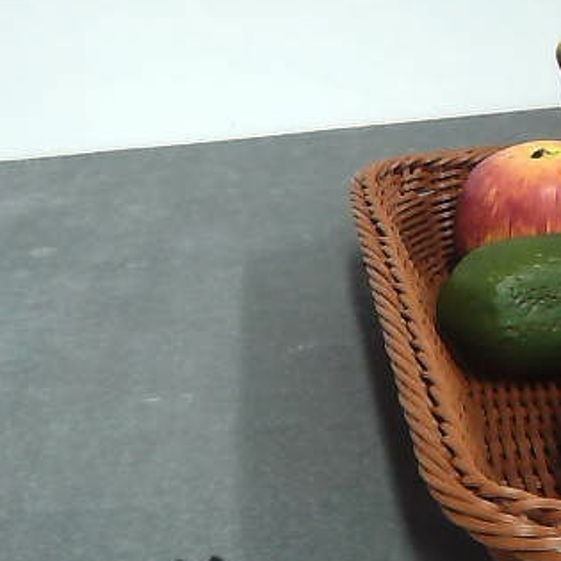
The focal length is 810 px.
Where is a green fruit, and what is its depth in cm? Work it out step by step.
Location: (528, 303)
Opposite edges: (539, 235), (554, 375)
Size in the image = √((554 − 539)² + (375 − 235)²) = 141 px
True size ≈ 5.6 cm
Distance = focal length × true size / size in the image = 810 × 5.6 / 141 = 32.2 cm
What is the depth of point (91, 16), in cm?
65.3
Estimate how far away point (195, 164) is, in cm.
66.3
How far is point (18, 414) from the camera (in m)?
0.374
